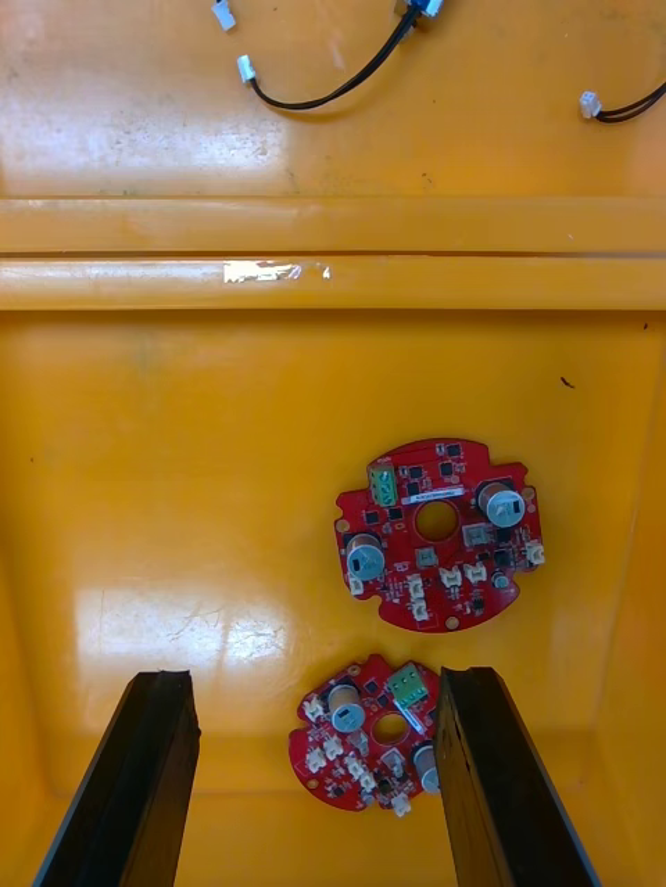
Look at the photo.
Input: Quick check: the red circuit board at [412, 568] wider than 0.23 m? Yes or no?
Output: No.
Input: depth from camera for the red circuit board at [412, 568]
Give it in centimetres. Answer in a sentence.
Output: From the viewpoint of this photo, the red circuit board at [412, 568] is 24.9 cm away.
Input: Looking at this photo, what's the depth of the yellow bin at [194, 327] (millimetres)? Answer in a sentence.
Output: From the lens, the yellow bin at [194, 327] is about 228 mm away.
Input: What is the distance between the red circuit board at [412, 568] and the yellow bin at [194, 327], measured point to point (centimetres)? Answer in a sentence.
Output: Taking depth into account, the red circuit board at [412, 568] and the yellow bin at [194, 327] are 14.4 cm apart.
